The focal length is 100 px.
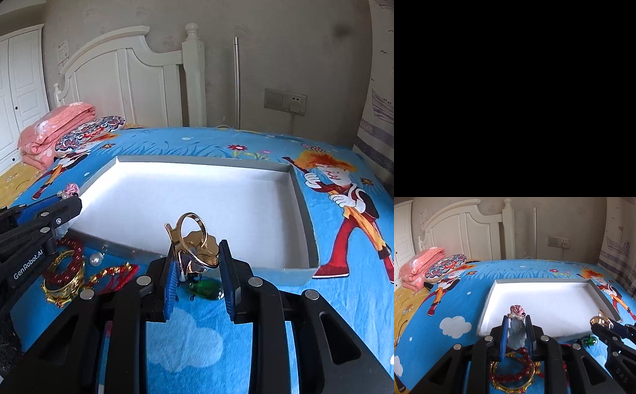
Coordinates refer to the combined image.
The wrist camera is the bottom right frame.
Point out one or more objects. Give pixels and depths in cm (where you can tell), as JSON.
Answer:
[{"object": "white wardrobe", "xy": [394, 246]}, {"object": "folded pink quilt", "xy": [418, 268]}, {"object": "ship-print curtain", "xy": [625, 237]}, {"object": "patterned cushion", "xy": [445, 268], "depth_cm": 55.6}, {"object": "wall socket", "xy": [559, 241], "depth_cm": 67.7}, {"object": "white headboard", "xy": [470, 232], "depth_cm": 75.2}]

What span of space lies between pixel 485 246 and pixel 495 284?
689mm

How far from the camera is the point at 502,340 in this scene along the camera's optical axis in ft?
0.254

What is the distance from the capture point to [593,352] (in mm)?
127

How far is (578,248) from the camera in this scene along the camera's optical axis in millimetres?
653

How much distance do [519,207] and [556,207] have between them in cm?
28.8

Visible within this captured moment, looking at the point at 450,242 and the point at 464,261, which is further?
the point at 450,242

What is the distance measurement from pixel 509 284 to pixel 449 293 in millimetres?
201

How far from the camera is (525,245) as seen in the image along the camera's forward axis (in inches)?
30.20

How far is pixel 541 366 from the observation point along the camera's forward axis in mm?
129

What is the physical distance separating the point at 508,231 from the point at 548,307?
2.228ft

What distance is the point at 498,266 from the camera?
421mm

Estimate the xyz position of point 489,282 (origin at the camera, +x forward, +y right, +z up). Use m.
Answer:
(0.332, -0.084, 0.043)

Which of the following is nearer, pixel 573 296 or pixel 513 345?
pixel 513 345

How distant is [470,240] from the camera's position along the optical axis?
79.7 centimetres

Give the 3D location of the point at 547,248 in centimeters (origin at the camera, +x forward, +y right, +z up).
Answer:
(73.4, 25.6, 36.7)

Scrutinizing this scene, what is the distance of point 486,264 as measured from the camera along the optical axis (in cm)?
43.8

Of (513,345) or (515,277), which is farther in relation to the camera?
(515,277)
